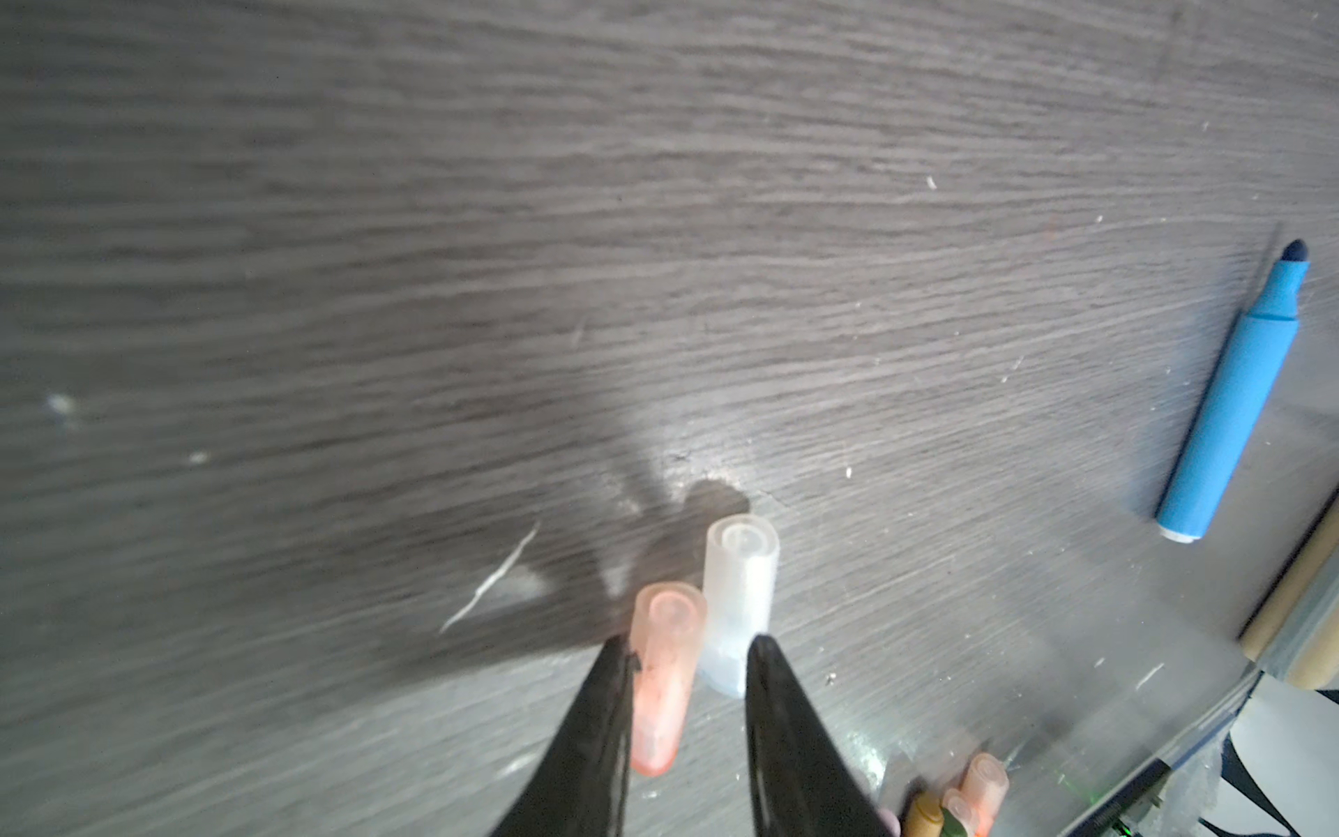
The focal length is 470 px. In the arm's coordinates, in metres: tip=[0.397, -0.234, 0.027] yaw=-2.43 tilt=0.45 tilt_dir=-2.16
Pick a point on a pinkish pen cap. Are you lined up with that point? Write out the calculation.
Pinkish pen cap: pixel (671, 605)
Spot straight below the gripper: (682, 670)
Offset right in the picture ≈ 0.001 m
Offset up in the picture ≈ 0.010 m
Picture right, in the arm's axes = (cos(yaw), sin(yaw)) = (cos(-2.43), sin(-2.43)) = (-0.757, -0.653)
Picture up, in the arm's axes = (-sin(yaw), cos(yaw)) = (0.653, -0.757)
Move = offset right × picture right + offset up × picture up = 0.001 × (-0.757, -0.653) + 0.010 × (0.653, -0.757) = (0.006, -0.008) m
New position = tip + move = (0.397, -0.234) + (0.006, -0.008) = (0.403, -0.242) m
Distance to move = √(0.006² + (-0.008)²) = 0.010 m
Lined up (within 0.02 m)? 0.010 < 0.02, so yes
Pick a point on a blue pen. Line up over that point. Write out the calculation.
Blue pen: pixel (1188, 510)
Spot straight below the gripper: (682, 670)
Offset right in the picture ≈ 0.240 m
Offset up in the picture ≈ -0.031 m (measured parallel to the ground, though from here the point appears above the landing spot)
Picture right, in the arm's axes = (cos(yaw), sin(yaw)) = (cos(-2.43), sin(-2.43)) = (-0.757, -0.653)
Picture up, in the arm's axes = (-sin(yaw), cos(yaw)) = (0.653, -0.757)
Move = offset right × picture right + offset up × picture up = 0.240 × (-0.757, -0.653) + (-0.031) × (0.653, -0.757) = (-0.202, -0.133) m
New position = tip + move = (0.397, -0.234) + (-0.202, -0.133) = (0.195, -0.367) m
Distance to move = √((-0.202)² + (-0.133)²) = 0.242 m
Lined up before moving (within 0.02 m)? 0.242 ≥ 0.02, so no
